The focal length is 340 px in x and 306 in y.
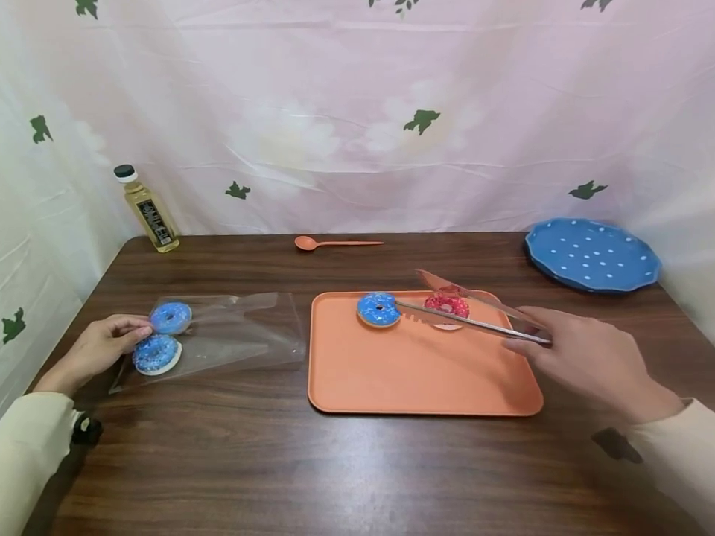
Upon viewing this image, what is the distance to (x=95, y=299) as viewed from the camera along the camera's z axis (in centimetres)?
57.1

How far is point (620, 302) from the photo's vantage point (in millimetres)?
635

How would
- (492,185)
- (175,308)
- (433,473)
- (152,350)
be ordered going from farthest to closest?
(492,185) > (175,308) > (152,350) > (433,473)

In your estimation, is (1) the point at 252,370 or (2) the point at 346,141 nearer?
(1) the point at 252,370

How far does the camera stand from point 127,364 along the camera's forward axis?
18.46 inches

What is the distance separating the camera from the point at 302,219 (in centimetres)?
67.5

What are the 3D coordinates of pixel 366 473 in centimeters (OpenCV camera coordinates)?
(0.9, 27.1, 41.4)

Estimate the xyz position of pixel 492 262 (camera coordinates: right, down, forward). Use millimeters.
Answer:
(244, -11, 676)

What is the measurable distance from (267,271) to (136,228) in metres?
0.352

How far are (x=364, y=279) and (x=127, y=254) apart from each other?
0.500 m

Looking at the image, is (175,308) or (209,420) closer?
(209,420)

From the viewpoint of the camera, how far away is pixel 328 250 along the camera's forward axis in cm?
68.4

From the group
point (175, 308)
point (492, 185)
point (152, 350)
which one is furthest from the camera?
point (492, 185)

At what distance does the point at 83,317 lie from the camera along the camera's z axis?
1.773 feet

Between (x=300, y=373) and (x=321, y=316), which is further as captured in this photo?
(x=321, y=316)

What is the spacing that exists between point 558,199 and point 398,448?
56.7cm

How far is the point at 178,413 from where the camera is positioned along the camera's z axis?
17.39 inches

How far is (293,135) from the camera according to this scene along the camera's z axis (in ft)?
1.751

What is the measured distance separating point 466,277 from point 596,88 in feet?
1.137

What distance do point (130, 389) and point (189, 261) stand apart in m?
0.289

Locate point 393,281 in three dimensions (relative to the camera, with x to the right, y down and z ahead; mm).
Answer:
(61, 27, 623)

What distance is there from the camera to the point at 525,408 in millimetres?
470

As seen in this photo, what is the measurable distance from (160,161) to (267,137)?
21.0cm
